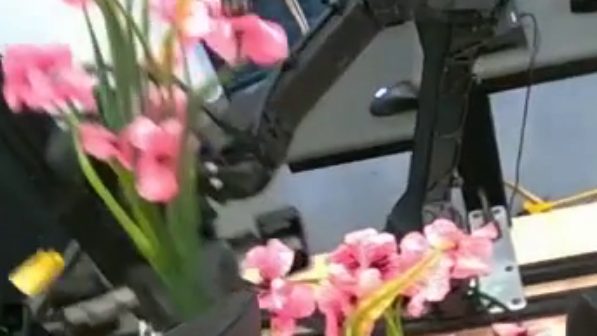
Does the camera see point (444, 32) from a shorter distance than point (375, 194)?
Yes.
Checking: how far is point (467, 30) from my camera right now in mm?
About 492 mm.
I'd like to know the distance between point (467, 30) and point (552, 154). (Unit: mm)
About 1963 mm.
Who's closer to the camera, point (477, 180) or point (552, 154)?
Point (477, 180).
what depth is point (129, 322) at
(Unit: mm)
About 415 mm.
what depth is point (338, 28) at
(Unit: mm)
About 480 mm.
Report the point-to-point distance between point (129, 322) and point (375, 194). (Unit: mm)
About 2062 mm.
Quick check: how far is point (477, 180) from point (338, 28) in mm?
About 613 mm.
